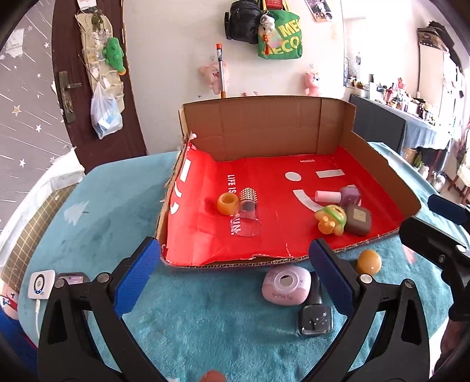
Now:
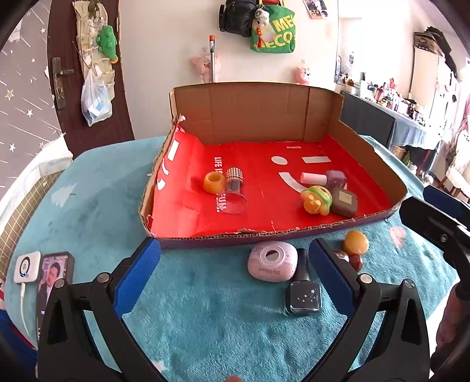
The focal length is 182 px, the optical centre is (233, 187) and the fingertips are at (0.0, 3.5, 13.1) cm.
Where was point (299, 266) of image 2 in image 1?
[312, 290]
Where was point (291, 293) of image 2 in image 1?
[303, 316]
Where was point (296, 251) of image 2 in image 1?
[309, 275]
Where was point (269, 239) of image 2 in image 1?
[283, 264]
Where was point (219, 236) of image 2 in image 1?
[234, 263]
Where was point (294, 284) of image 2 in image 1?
[306, 307]
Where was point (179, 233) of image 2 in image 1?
[194, 259]
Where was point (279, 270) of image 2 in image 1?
[293, 296]
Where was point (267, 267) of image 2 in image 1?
[281, 292]
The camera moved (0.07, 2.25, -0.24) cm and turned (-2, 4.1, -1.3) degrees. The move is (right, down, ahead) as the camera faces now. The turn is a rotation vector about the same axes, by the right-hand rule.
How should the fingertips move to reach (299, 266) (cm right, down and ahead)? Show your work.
Same point in image 1: (312, 290)
Lens distortion: too large to triangulate
Depth by eye ~ 17.1 cm
Right of the camera ~ 7.0 cm
Down from the camera ~ 8.4 cm
From the fingertips = (right, down, depth) - fingertips = (7.0, 8.4, 17.1) - (0.0, 3.5, 13.1) = (7.0, 4.9, 4.0) cm
Would closing now pinch that exact spot? no
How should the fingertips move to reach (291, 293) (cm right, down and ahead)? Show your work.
Same point in image 1: (303, 316)
Lens distortion: too large to triangulate
Depth by eye ~ 14.6 cm
Right of the camera ~ 5.5 cm
Down from the camera ~ 10.1 cm
From the fingertips = (right, down, depth) - fingertips = (5.5, 10.1, 14.6) - (0.0, 3.5, 13.1) = (5.5, 6.6, 1.5) cm
Would closing now pinch that exact spot? no
